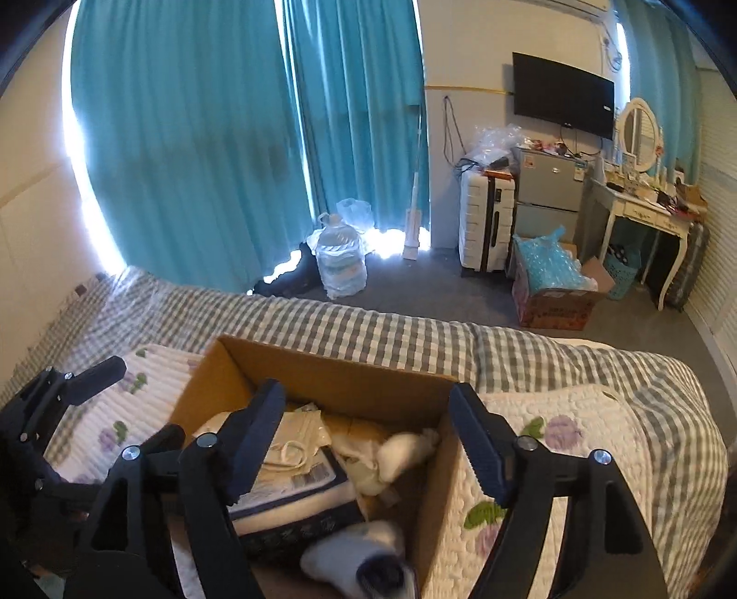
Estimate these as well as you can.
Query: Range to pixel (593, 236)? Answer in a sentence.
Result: Along the camera's viewing axis, pixel (593, 236) is 1.3 meters out.
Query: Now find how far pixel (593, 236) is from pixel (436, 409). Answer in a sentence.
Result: From pixel (436, 409) to pixel (593, 236) it is 1.8 meters.
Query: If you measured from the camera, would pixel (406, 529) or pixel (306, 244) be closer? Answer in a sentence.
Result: Comparing how far pixel (406, 529) and pixel (306, 244) are from the camera, the nearer is pixel (406, 529).
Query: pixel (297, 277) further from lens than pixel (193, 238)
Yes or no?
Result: Yes.
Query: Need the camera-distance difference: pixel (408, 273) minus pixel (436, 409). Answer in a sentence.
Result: Taking pixel (436, 409) as the reference, pixel (408, 273) is farther away by 1.6 meters.
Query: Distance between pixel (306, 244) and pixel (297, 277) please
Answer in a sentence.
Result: The direct distance between pixel (306, 244) and pixel (297, 277) works out to 0.3 meters.
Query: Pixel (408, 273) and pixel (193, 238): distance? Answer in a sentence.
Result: As the crow flies, pixel (408, 273) to pixel (193, 238) is 1.3 meters.
